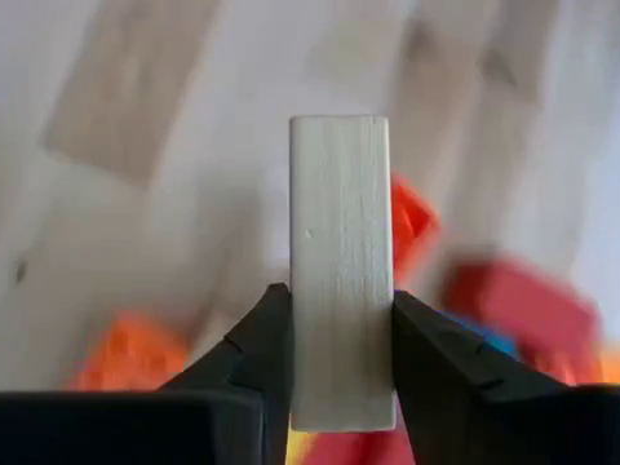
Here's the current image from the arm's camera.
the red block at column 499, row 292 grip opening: 0.030 meters
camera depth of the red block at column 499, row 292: 0.179 meters
